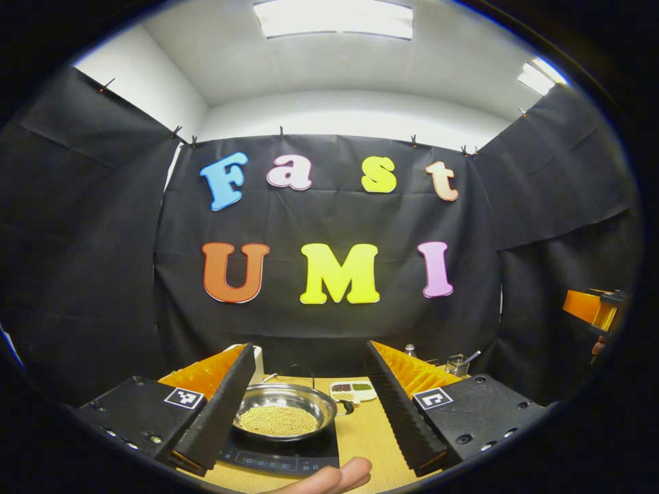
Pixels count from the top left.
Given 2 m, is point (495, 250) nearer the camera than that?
Yes
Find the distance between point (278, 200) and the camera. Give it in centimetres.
101.3 cm
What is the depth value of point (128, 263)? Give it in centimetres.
62.9 cm
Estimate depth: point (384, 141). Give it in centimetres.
115.2 cm
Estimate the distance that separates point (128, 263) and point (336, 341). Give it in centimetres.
97.9 cm
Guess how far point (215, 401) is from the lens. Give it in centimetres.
6.1 cm
